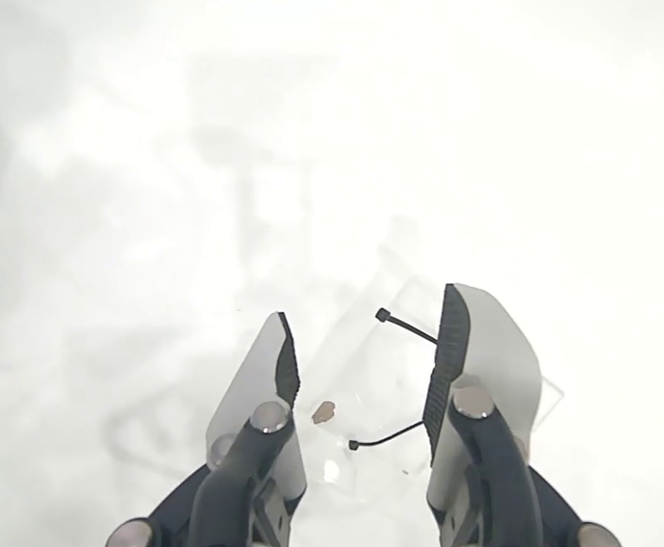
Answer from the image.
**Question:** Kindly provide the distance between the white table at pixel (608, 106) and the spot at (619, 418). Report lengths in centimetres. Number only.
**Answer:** 17.5

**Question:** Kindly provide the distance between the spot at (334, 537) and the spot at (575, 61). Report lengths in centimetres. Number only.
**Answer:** 27.2

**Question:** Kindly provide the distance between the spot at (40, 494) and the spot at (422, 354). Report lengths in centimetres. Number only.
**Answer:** 19.2

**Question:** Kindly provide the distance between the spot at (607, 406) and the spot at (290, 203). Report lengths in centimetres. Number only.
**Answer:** 21.0

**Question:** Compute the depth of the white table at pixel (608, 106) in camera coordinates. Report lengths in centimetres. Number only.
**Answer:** 18.6

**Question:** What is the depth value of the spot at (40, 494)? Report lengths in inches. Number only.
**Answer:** 7.7

